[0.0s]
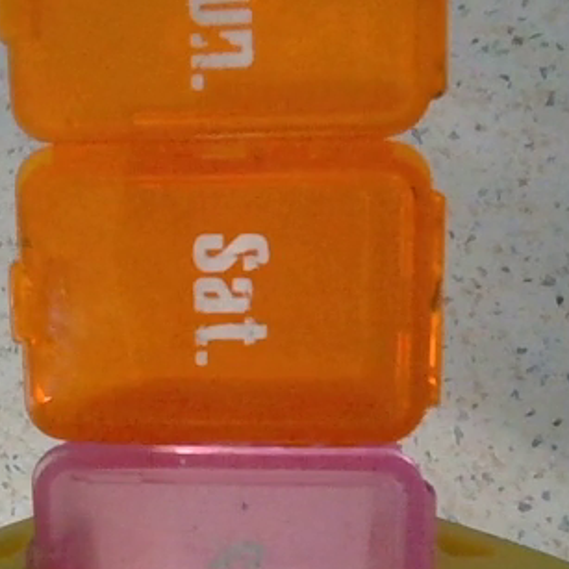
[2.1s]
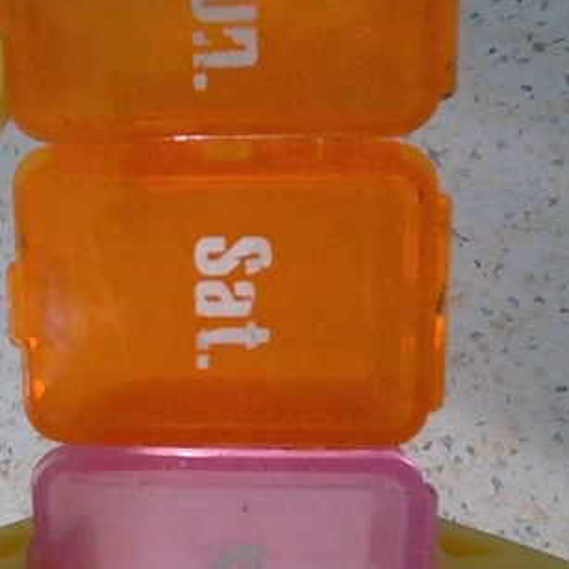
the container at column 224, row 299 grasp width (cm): 2.8
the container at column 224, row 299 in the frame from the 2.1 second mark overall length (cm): 4.1
